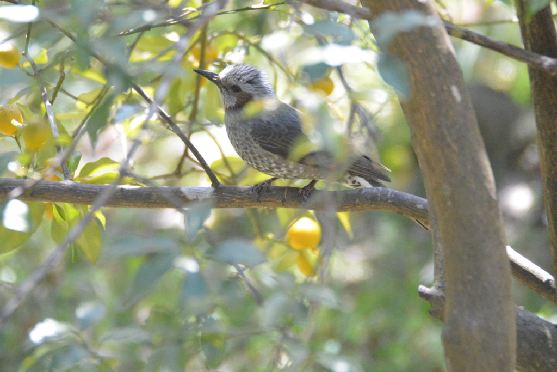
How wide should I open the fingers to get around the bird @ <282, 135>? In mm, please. 91 mm
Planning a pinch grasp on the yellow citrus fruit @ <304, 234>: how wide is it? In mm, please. 29 mm
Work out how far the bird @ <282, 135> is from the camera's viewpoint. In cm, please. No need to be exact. 69 cm
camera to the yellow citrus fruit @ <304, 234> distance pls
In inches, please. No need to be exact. 22 in
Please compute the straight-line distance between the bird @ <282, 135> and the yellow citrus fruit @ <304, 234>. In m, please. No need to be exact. 0.15 m
